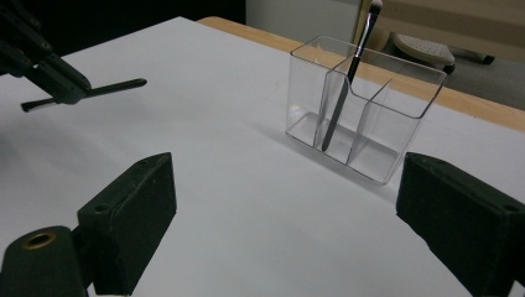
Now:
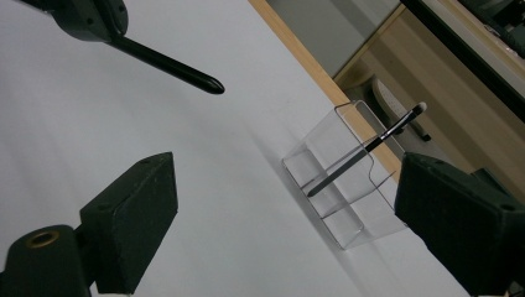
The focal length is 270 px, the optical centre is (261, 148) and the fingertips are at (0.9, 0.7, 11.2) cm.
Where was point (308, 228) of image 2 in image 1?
[335, 178]
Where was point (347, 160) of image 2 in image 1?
[337, 96]
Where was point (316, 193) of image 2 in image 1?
[329, 144]
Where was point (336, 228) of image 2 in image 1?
[366, 167]
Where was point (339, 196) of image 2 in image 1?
[349, 132]
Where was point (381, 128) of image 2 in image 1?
[354, 46]
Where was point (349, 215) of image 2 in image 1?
[376, 149]
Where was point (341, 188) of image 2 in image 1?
[346, 124]
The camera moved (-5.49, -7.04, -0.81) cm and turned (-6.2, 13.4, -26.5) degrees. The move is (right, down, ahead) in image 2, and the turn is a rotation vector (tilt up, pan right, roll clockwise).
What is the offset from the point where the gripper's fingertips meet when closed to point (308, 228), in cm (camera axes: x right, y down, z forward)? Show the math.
Match in image 1: (335, 178)
Lens distortion: small
Without the rotation = (335, 178) rotated by (6.2, -13.4, 26.5) degrees = (258, 164)
Parallax in y = 164 - 228 = -64 px
Pixels from centre = 164 - 148 = 16 px
Depth = (focal length * move down - pixels from centre * move ahead) / parallax = (270 * (-7.04) - 16 * (-0.81)) / (-64) = (-1900.8 - (-12.96)) / (-64) = -1887.84 / (-64) = 29.5 cm
Right of the camera = (x - centre x) * depth / focal length = (308 - 261) * 29.5 / 270 = 5.1 cm
Down from the camera = (y - centre y) * depth / focal length = (228 - 148) * 29.5 / 270 = 8.7 cm
From the fingertips = (right, down, depth) - fingertips = (5.1, 8.7, 29.5) - (0.9, 0.7, 11.2) = (4.2, 8.0, 18.3) cm
Between the fingers? no
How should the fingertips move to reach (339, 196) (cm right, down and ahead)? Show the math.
Match in image 1: (349, 132)
Lens distortion: small
Without the rotation = (349, 132) rotated by (6.2, -13.4, 26.5) degrees = (290, 130)
Parallax in y = 130 - 196 = -66 px
Pixels from centre = 130 - 148 = -18 px
Depth = (focal length * move down - pixels from centre * move ahead) / parallax = (270 * (-7.04) - (-18) * (-0.81)) / (-66) = (-1900.8 - 14.58) / (-66) = -1915.38 / (-66) = 29.0 cm
Right of the camera = (x - centre x) * depth / focal length = (339 - 261) * 29.0 / 270 = 8.4 cm
Down from the camera = (y - centre y) * depth / focal length = (196 - 148) * 29.0 / 270 = 5.2 cm
From the fingertips = (right, down, depth) - fingertips = (8.4, 5.2, 29.0) - (0.9, 0.7, 11.2) = (7.5, 4.5, 17.8) cm
Between the fingers? no
